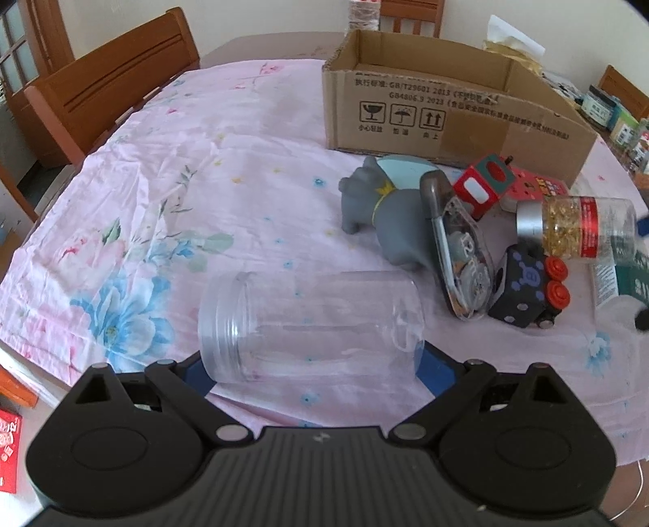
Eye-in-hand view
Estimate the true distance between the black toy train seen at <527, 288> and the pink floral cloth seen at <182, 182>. 262 millimetres
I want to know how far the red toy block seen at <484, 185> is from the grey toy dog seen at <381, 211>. 69 millimetres
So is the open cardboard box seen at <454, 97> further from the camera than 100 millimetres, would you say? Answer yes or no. yes
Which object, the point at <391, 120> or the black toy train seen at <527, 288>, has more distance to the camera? the point at <391, 120>
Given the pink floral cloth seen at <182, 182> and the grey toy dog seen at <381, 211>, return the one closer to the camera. the grey toy dog
